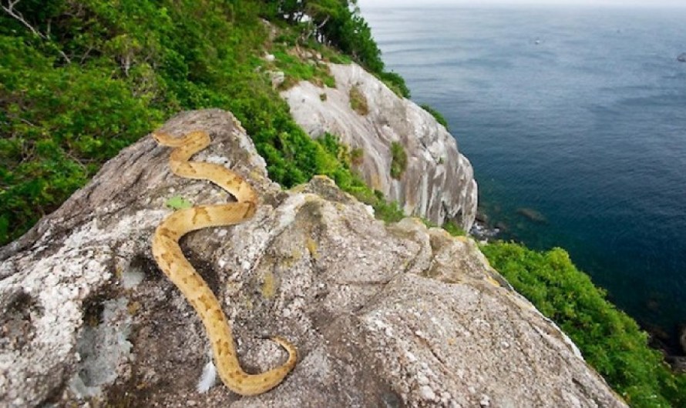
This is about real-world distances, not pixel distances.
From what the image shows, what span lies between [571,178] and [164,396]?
201ft

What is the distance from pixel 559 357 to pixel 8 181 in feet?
37.1

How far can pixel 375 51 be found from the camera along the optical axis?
178 feet

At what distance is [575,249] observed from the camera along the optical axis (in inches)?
1817

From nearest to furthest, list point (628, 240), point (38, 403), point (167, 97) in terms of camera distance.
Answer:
point (38, 403)
point (167, 97)
point (628, 240)

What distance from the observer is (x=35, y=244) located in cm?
724

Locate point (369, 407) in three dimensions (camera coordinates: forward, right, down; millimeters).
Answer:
(5336, 329, 2523)

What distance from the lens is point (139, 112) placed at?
12422 mm

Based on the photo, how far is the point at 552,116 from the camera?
238 ft

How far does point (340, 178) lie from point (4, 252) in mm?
15417

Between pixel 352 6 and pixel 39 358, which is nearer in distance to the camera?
pixel 39 358

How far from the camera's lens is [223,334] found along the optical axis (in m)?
5.97

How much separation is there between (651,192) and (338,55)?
4193cm

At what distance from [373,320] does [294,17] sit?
4640cm

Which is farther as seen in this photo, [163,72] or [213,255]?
[163,72]

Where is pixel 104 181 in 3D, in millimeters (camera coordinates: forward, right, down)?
(9070, -5019, -478)

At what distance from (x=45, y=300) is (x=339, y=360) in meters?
4.05

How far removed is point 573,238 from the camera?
1879 inches

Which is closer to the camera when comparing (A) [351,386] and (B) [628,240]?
(A) [351,386]

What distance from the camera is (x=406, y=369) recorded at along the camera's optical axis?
5.61 m

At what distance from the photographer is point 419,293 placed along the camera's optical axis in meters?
6.94

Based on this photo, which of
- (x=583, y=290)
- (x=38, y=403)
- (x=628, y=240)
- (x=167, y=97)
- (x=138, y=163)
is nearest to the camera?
(x=38, y=403)

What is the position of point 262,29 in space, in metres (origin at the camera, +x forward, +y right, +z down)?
(37.31, -6.97, -15.11)
